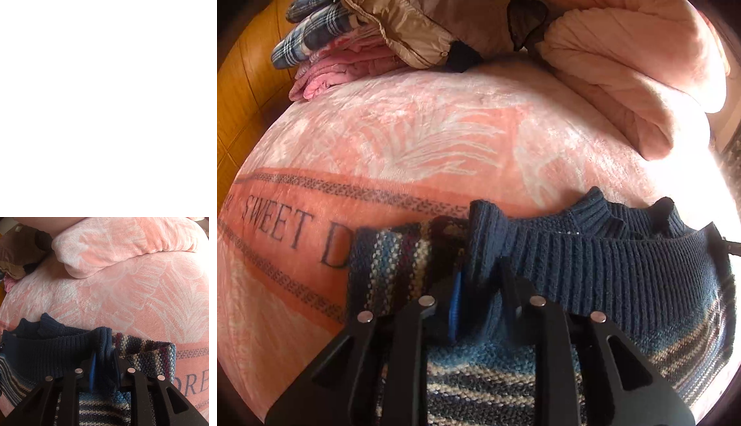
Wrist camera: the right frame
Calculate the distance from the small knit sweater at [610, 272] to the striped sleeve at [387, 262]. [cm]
Approximately 15.3 centimeters
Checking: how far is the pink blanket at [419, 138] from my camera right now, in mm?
Approximately 206 millimeters
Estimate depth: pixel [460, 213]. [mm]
Approximately 163 millimeters
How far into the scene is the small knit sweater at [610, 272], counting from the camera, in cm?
Approximately 11.9 centimeters
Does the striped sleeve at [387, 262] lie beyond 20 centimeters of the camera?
No
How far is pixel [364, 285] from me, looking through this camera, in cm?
Approximately 10.7 centimeters
